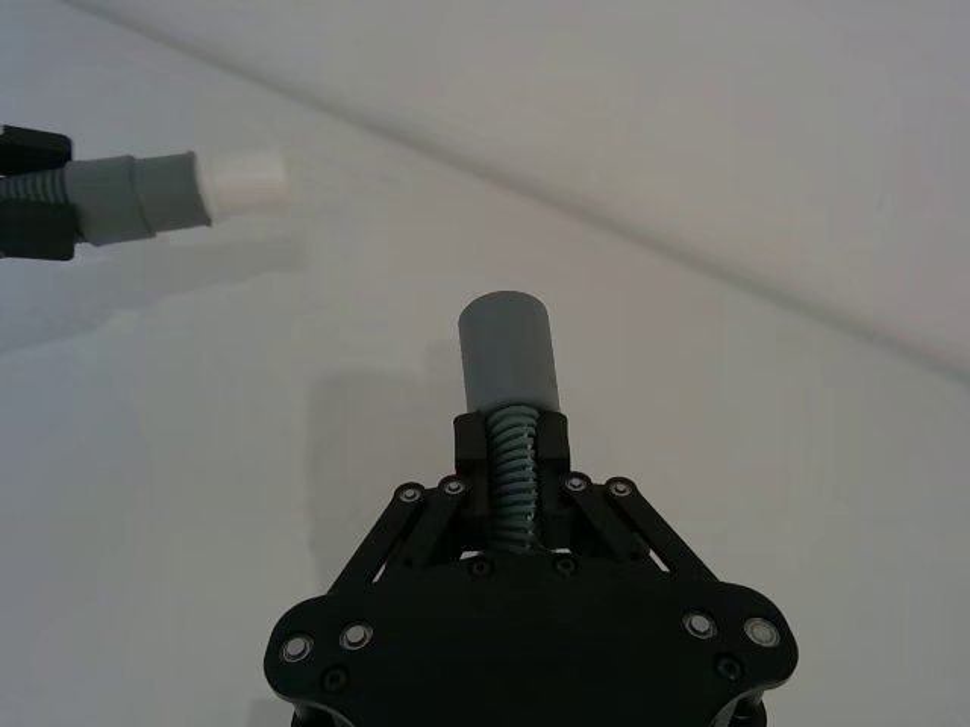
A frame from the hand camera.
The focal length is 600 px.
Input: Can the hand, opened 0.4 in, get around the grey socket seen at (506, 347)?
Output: no
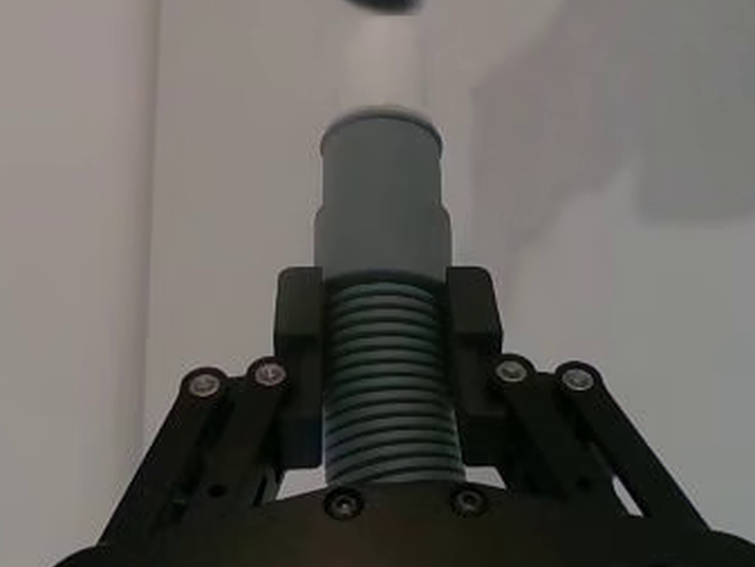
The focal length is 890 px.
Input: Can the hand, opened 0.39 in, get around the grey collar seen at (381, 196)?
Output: no
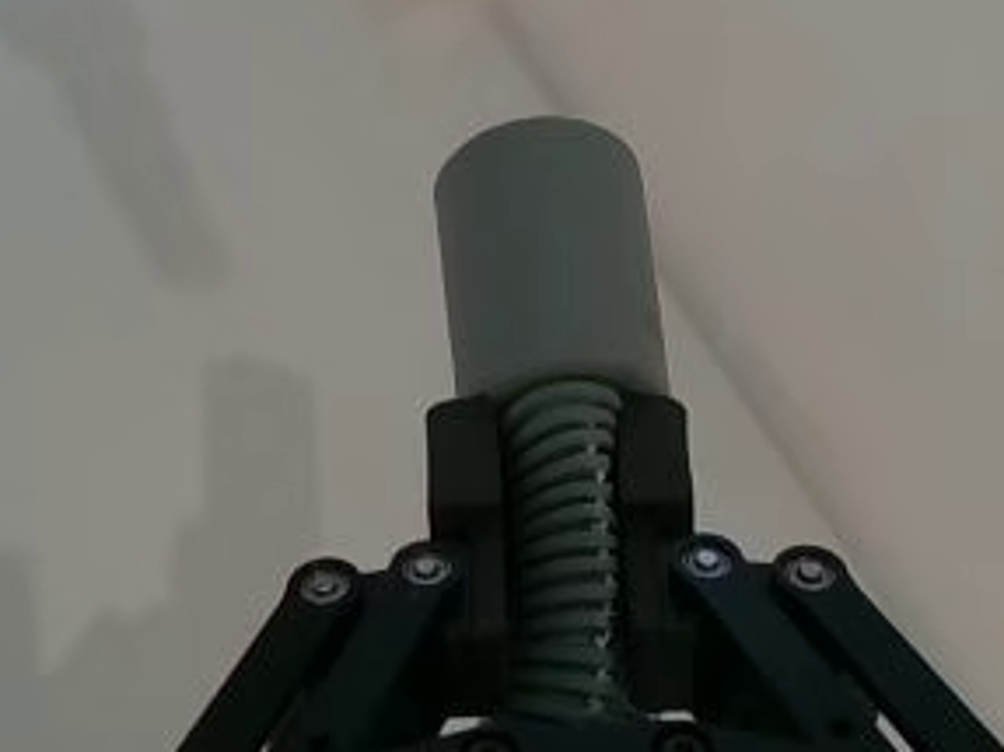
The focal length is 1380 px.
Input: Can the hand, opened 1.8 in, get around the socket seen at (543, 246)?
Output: yes
